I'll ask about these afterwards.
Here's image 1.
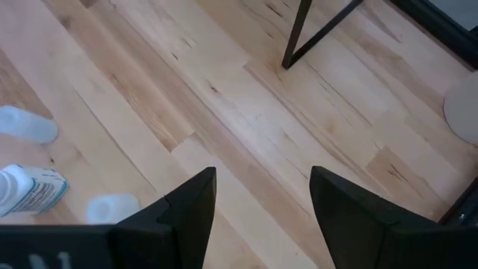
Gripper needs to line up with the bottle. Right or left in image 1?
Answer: Left
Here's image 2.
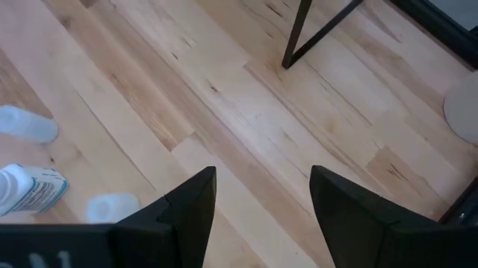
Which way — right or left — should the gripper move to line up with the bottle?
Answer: Left
